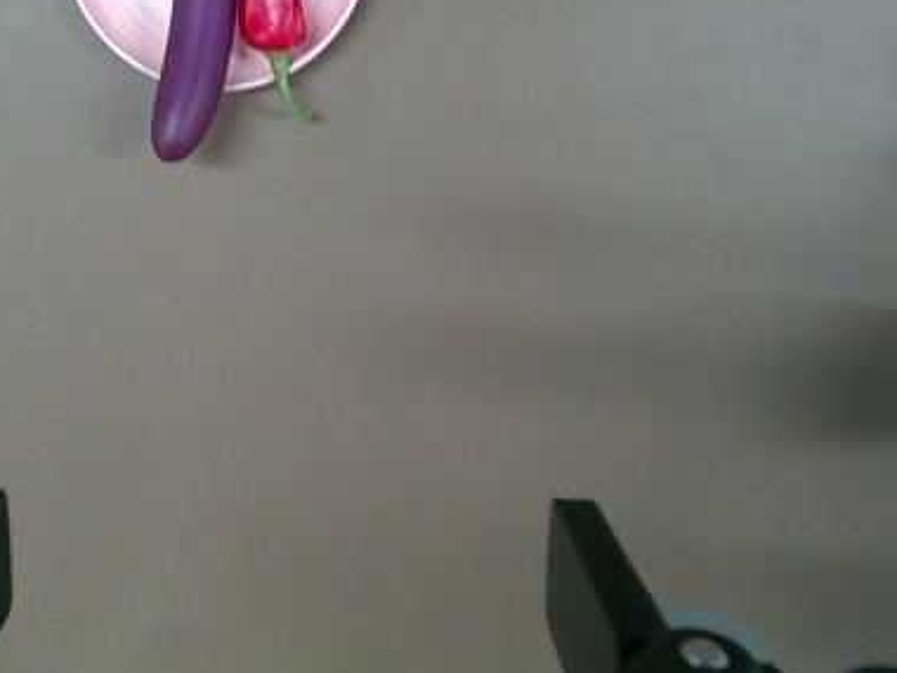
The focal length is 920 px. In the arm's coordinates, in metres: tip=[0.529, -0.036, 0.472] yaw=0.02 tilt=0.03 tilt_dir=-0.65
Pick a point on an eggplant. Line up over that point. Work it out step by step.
Eggplant: pixel (201, 24)
Spot straight below the gripper: (306, 222)
Offset right in the image: about -0.060 m
Offset up in the image: about 0.130 m
Image right, in the arm's axes = (cos(yaw), sin(yaw)) = (cos(0.02), sin(0.02)) = (1.000, 0.020)
Image up, in the arm's axes = (-sin(yaw), cos(yaw)) = (-0.020, 1.000)
Move = offset right * image right + offset up * image up = -0.060 * (1.000, 0.020) + 0.130 * (-0.020, 1.000) = (-0.063, 0.129) m
New position = tip + move = (0.529, -0.036) + (-0.063, 0.129) = (0.466, 0.093) m
Distance to move = sqrt((-0.063)^2 + 0.129^2) = 0.144 m
Already lined up (within 0.02 m)? 0.144 >= 0.02, so no
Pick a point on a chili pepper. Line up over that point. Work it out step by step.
Chili pepper: pixel (275, 29)
Spot straight below the gripper: (306, 222)
Offset right in the image: about -0.016 m
Offset up in the image: about 0.127 m
Image right, in the arm's axes = (cos(yaw), sin(yaw)) = (cos(0.02), sin(0.02)) = (1.000, 0.020)
Image up, in the arm's axes = (-sin(yaw), cos(yaw)) = (-0.020, 1.000)
Move = offset right * image right + offset up * image up = -0.016 * (1.000, 0.020) + 0.127 * (-0.020, 1.000) = (-0.019, 0.127) m
New position = tip + move = (0.529, -0.036) + (-0.019, 0.127) = (0.510, 0.091) m
Distance to move = sqrt((-0.019)^2 + 0.127^2) = 0.128 m
Already lined up (within 0.02 m)? 0.128 >= 0.02, so no
